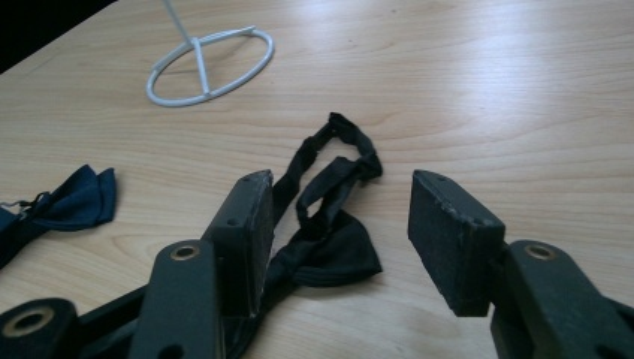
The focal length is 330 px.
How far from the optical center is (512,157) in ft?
0.57

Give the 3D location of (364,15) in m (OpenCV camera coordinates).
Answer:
(0.049, -0.167, 0.330)

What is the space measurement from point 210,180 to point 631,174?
9.07 inches

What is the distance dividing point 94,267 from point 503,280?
214 millimetres

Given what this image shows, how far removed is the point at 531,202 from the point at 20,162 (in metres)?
0.40

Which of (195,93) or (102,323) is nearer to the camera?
(102,323)

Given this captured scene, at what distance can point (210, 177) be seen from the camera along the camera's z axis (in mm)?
221

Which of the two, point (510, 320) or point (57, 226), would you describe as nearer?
point (510, 320)

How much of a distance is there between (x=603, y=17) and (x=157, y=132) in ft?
1.16

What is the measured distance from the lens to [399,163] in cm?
19.0

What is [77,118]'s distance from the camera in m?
0.33

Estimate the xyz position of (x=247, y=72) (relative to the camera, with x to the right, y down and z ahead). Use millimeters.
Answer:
(-63, -97, 296)

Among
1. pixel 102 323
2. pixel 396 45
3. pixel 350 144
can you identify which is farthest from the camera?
pixel 396 45

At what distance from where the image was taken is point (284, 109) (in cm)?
25.2

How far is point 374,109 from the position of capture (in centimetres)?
22.7

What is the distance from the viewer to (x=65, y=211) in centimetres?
21.8

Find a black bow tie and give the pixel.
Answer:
[329,253]

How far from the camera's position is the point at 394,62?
0.26 m
